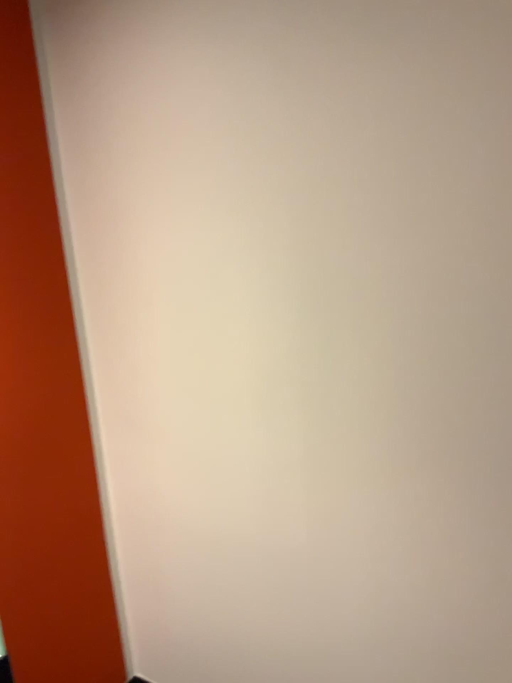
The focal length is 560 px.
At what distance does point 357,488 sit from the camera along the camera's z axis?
120cm

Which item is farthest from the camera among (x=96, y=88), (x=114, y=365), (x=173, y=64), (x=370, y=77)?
(x=114, y=365)

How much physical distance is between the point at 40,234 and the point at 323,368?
2.64 ft

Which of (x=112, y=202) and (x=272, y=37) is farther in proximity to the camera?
(x=112, y=202)

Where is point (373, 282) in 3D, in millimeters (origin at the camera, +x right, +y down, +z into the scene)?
(229, -99, 1093)

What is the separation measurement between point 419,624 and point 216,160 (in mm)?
1073

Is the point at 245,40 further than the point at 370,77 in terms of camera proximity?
Yes

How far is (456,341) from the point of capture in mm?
1027

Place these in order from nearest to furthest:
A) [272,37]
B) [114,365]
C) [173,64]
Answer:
[272,37] → [173,64] → [114,365]

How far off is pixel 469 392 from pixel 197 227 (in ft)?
2.23

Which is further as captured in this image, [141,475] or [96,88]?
[141,475]

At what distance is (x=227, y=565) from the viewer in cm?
144

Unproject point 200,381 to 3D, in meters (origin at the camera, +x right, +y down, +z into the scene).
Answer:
(-0.13, 0.12, 1.37)

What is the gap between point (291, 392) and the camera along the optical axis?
1241 mm

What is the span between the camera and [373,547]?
1.20m

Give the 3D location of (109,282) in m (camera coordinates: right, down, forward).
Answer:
(-0.38, -0.13, 1.47)

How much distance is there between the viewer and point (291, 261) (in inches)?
46.5

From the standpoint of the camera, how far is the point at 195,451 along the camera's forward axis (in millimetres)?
1421

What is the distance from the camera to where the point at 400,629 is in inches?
47.4

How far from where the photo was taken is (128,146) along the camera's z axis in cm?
135

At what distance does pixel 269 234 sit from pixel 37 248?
2.07ft

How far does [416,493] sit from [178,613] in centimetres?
83

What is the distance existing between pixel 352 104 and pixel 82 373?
3.29ft
